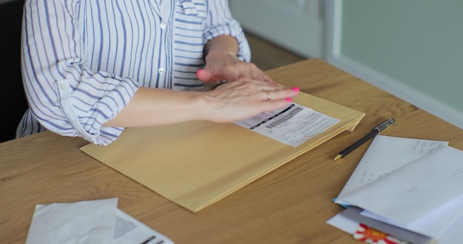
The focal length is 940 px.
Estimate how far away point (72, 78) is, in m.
1.530
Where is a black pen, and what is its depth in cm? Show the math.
Location: (365, 138)
Opposite edges: (333, 160), (393, 119)
Size in pixels = sqrt((393 - 333)**2 + (160 - 119)**2) = 73 px
Actual size ~ 12.7 cm
Depth = focal length * actual size / size in pixels = 940 * 12.7 / 73 = 163.5 cm
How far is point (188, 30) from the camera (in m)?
1.899
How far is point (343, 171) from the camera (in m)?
1.523
